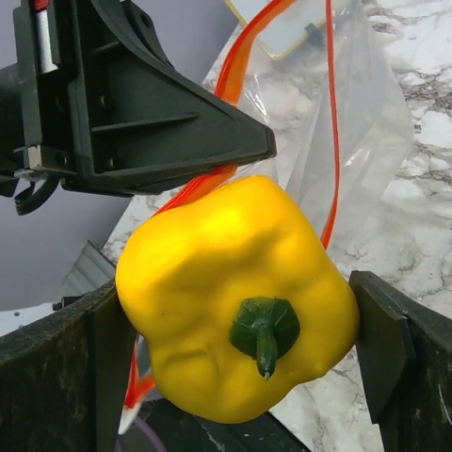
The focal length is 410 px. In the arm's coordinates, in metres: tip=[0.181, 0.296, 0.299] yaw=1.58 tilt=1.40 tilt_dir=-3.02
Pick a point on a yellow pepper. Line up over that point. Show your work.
Yellow pepper: at (237, 298)
Where the gripper would land: (247, 279)
Gap right in the picture: about 0.014 m (measured parallel to the ground, though from here the point appears left of the landing spot)
Gap up in the picture: about -0.017 m
Picture right, in the arm's axes = (cos(yaw), sin(yaw)) = (cos(1.58), sin(1.58)) = (-0.009, 1.000)
Picture up, in the arm's axes = (-sin(yaw), cos(yaw)) = (-1.000, -0.009)
Move = gap right * picture right + gap up * picture up = 0.014 * (-0.009, 1.000) + (-0.017) * (-1.000, -0.009) = (0.017, 0.014) m
New position = tip + move = (0.181, 0.296) + (0.017, 0.014) = (0.198, 0.310) m
Length of the move = sqrt(0.017^2 + 0.014^2) = 0.022 m
Lined up to begin with (within 0.02 m)? 0.022 >= 0.02, so no
